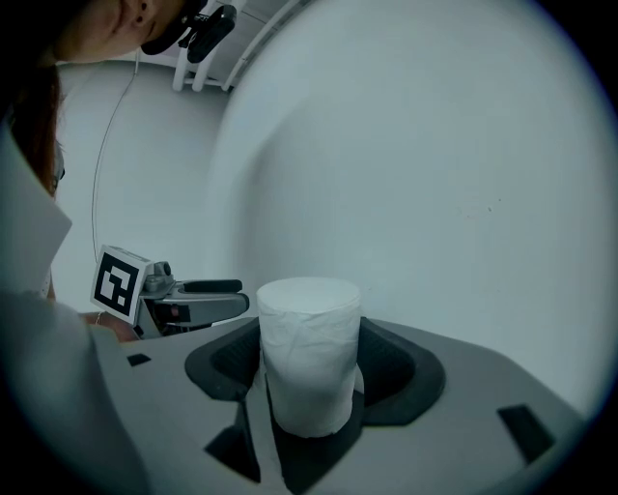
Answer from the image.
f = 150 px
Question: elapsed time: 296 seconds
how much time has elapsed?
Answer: 296 seconds have elapsed.

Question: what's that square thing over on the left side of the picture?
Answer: it's a black and white square marker mounted on a handheld device.

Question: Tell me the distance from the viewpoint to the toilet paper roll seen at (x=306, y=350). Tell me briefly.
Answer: 2.4in, roughly.

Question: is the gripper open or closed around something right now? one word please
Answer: closed

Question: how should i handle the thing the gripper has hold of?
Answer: hold it gently around the sides so it doesn't get crushed or dented.

